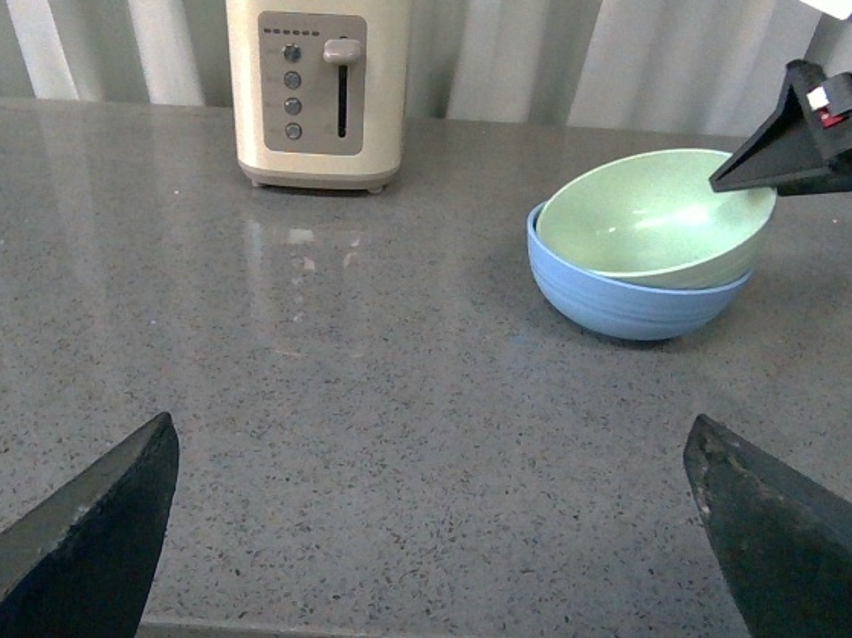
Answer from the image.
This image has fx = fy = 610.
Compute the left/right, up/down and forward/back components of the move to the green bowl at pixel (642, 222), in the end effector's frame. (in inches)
Move the gripper 7.3 inches right, 3.7 inches down and 12.8 inches forward.

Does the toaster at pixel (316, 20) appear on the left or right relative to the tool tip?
I'd say left.

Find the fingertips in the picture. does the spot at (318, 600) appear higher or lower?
In the picture, the spot at (318, 600) appears lower than the fingertips.

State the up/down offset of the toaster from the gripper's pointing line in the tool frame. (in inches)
1.1 inches up in the tool frame.

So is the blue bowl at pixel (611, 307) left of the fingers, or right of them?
Right for the blue bowl at pixel (611, 307).

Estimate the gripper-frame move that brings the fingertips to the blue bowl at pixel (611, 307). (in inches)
In the gripper's own frame, the offset from the fingertips to the blue bowl at pixel (611, 307) is 5.1 inches right, 4.1 inches down and 8.8 inches forward.

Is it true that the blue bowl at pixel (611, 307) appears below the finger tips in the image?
No.

